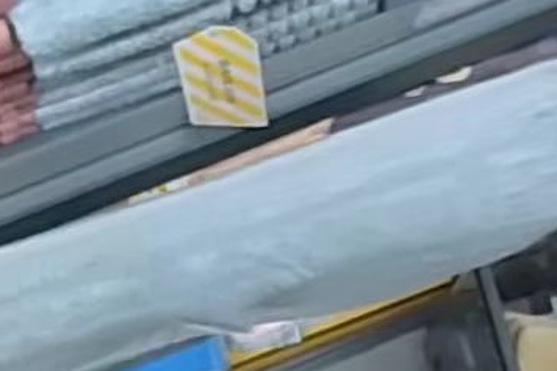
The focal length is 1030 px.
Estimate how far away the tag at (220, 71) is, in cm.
48.3
